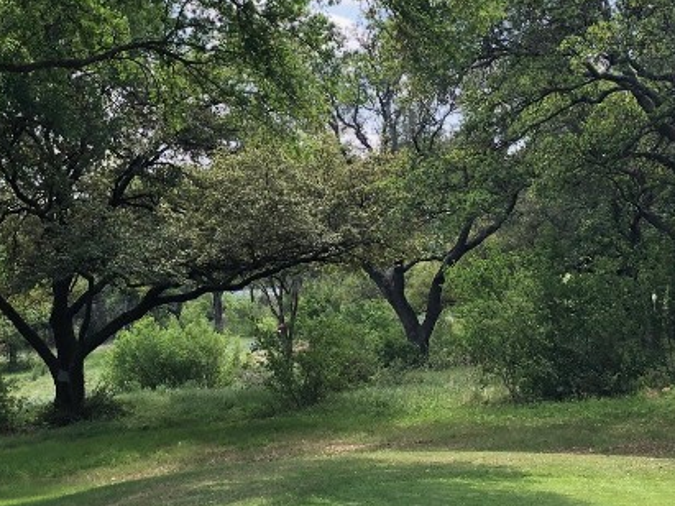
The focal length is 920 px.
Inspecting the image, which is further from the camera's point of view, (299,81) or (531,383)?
(531,383)

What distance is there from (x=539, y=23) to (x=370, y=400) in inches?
429

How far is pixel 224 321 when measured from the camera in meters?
76.8

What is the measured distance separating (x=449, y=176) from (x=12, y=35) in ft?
39.5

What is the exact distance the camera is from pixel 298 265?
25734 mm

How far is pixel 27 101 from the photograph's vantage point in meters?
21.9

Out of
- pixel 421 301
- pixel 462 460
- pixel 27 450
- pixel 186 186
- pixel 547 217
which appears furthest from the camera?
pixel 421 301

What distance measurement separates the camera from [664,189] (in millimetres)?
29724

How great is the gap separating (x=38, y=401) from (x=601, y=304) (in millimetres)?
20841

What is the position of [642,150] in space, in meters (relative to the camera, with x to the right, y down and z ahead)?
(9.19, -3.09, 27.46)

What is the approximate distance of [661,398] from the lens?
21.1 m

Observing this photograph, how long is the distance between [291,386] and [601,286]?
29.4 feet

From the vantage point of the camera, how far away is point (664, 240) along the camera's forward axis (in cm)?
2718

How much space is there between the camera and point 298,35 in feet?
51.5

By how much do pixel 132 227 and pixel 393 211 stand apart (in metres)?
7.27

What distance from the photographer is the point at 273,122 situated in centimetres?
1828

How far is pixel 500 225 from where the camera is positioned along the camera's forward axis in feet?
116

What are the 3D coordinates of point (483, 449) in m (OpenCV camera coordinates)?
(2.86, 3.83, 18.02)

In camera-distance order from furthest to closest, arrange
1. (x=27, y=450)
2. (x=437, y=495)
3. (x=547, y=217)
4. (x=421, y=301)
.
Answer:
(x=421, y=301), (x=547, y=217), (x=27, y=450), (x=437, y=495)

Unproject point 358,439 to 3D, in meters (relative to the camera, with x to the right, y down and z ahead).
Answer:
(0.48, 4.14, 20.54)

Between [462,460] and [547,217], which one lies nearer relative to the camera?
[462,460]

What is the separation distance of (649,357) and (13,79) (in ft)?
55.3
